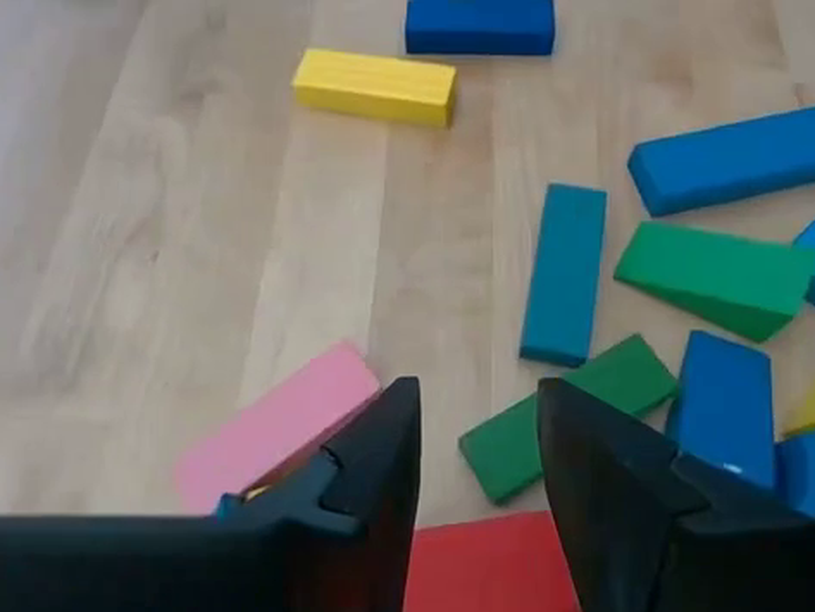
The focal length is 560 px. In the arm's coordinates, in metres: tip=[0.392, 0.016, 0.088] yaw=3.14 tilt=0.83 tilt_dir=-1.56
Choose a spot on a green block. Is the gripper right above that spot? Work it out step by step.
Green block: at (507, 452)
Going straight down, the gripper lands at: (460, 495)
Error right in the image ≈ 0.016 m
Error up in the image ≈ 0.011 m
Image right, in the arm's axes = (cos(yaw), sin(yaw)) = (cos(3.14), sin(3.14)) = (-1.000, 0.002)
Image up, in the arm's axes = (-sin(yaw), cos(yaw)) = (-0.002, -1.000)
Move = error right × image right + error up × image up = 0.016 × (-1.000, 0.002) + 0.011 × (-0.002, -1.000) = (-0.016, -0.011) m
New position = tip + move = (0.392, 0.016) + (-0.016, -0.011) = (0.376, 0.005) m
Length of the move = √((-0.016)² + (-0.011)²) = 0.019 m
Lined up (within 0.02 m)? 0.019 < 0.02, so yes
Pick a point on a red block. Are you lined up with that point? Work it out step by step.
Red block: at (491, 569)
Going straight down, the gripper lands at: (460, 495)
Error right in the image ≈ 0.008 m
Error up in the image ≈ -0.025 m
Image right, in the arm's axes = (cos(yaw), sin(yaw)) = (cos(3.14), sin(3.14)) = (-1.000, 0.002)
Image up, in the arm's axes = (-sin(yaw), cos(yaw)) = (-0.002, -1.000)
Move = error right × image right + error up × image up = 0.008 × (-1.000, 0.002) + (-0.025) × (-0.002, -1.000) = (-0.008, 0.025) m
New position = tip + move = (0.392, 0.016) + (-0.008, 0.025) = (0.384, 0.041) m
Length of the move = √((-0.008)² + 0.025²) = 0.026 m
Lined up (within 0.02 m)? 0.026 ≥ 0.02, so no
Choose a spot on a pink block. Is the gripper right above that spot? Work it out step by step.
Pink block: at (274, 430)
Going straight down, the gripper lands at: (460, 495)
Error right in the image ≈ -0.062 m
Error up in the image ≈ 0.019 m
Image right, in the arm's axes = (cos(yaw), sin(yaw)) = (cos(3.14), sin(3.14)) = (-1.000, 0.002)
Image up, in the arm's axes = (-sin(yaw), cos(yaw)) = (-0.002, -1.000)
Move = error right × image right + error up × image up = -0.062 × (-1.000, 0.002) + 0.019 × (-0.002, -1.000) = (0.062, -0.019) m
New position = tip + move = (0.392, 0.016) + (0.062, -0.019) = (0.454, -0.003) m
Length of the move = √(0.062² + (-0.019)²) = 0.065 m
Lined up (within 0.02 m)? 0.065 ≥ 0.02, so no
